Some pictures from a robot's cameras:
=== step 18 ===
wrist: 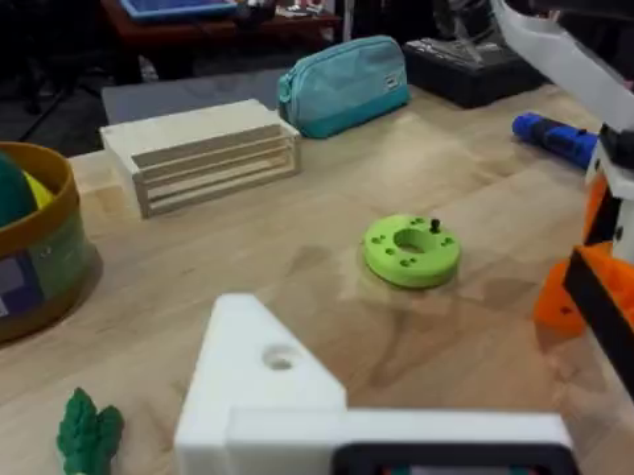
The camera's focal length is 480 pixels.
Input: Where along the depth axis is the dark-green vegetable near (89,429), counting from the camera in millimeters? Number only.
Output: 283
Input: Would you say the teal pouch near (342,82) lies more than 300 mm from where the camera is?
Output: yes
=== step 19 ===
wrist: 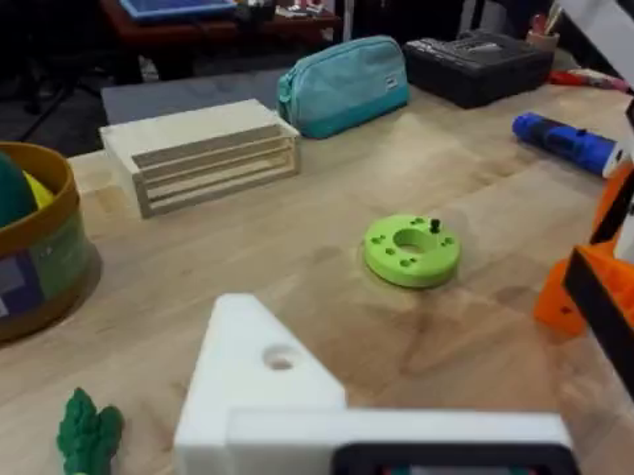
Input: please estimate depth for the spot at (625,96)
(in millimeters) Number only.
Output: 815
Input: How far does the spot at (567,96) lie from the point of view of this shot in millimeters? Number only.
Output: 806
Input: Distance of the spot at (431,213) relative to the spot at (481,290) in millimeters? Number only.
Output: 123
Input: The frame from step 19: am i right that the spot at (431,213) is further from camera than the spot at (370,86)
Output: no
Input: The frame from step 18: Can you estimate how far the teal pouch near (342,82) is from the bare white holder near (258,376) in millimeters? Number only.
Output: 591
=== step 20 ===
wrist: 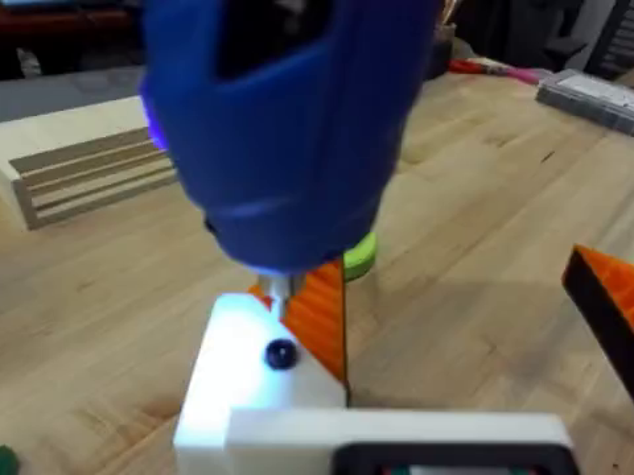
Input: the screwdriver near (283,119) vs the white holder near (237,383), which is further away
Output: white holder
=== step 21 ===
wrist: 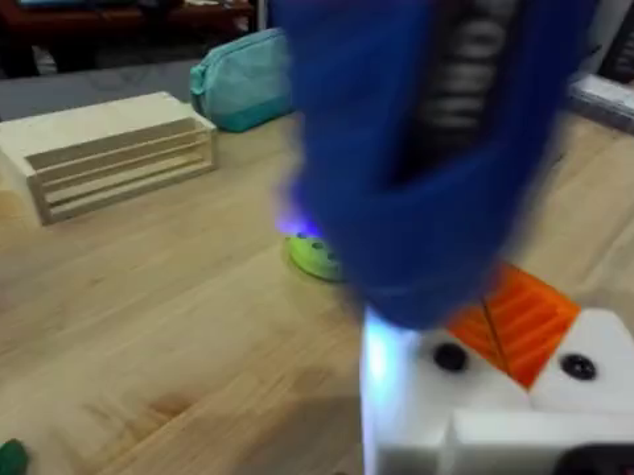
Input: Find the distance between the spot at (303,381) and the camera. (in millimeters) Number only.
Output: 334
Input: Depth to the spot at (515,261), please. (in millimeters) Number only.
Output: 460
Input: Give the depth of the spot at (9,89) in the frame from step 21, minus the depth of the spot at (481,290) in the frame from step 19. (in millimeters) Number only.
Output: 897
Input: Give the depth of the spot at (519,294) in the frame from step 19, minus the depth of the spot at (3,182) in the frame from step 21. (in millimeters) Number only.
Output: -82
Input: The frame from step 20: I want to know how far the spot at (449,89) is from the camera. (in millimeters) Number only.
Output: 825
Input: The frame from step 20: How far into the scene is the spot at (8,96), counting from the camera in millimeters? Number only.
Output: 1282
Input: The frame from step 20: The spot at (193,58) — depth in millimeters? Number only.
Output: 70
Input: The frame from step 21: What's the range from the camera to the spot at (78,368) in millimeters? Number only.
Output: 331
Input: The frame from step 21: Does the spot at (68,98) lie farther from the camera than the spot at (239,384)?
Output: yes
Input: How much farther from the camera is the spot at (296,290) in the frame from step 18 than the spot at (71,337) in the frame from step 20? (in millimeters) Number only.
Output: 59
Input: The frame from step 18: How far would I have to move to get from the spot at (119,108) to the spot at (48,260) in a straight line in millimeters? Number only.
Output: 1140
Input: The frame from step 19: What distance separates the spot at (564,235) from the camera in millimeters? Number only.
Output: 488
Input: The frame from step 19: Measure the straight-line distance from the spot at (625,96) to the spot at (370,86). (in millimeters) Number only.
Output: 487
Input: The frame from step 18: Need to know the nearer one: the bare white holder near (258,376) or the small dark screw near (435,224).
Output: bare white holder
